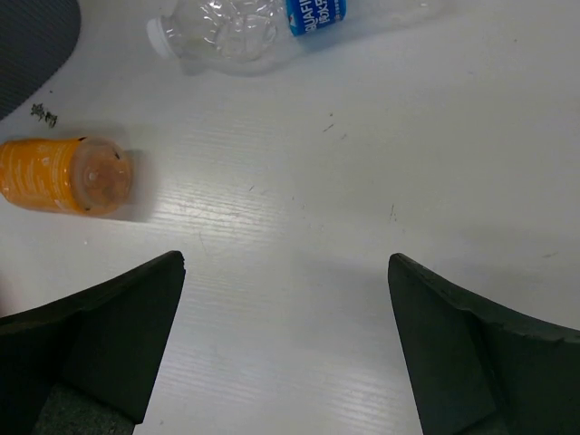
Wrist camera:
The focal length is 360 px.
Is it the orange bottle or the spot at pixel column 193, row 143 that's farther from the camera? Answer: The spot at pixel column 193, row 143
Please compute the straight-line distance between the spot at pixel column 373, row 373 and the spot at pixel column 306, row 181. [inches] A rough figure will do. Answer: Approximately 6in
Range to the spot at pixel column 471, row 418? [inches] A rough figure will do. Answer: Approximately 3in
